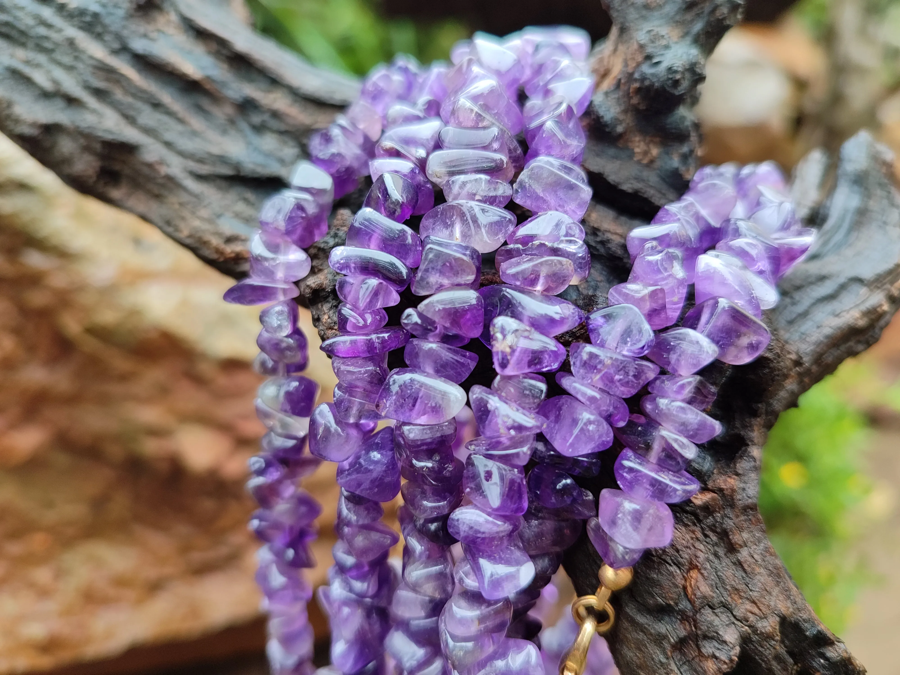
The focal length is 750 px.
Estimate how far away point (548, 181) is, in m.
0.078
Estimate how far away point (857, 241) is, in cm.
10.0
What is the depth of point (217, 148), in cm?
10.2
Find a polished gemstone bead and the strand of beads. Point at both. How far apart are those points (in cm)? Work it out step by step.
Polished gemstone bead: pixel (529, 310), depth ≈ 7.3 cm
Strand of beads: pixel (698, 338), depth ≈ 7.3 cm
Difference in the image plane ≈ 1.7 cm
Depth difference = 7.3 − 7.3 = 0.0 cm
Total distance = √(difference in the image plane² + depth difference²) = √(1.7² + 0.0²) = 1.7 cm
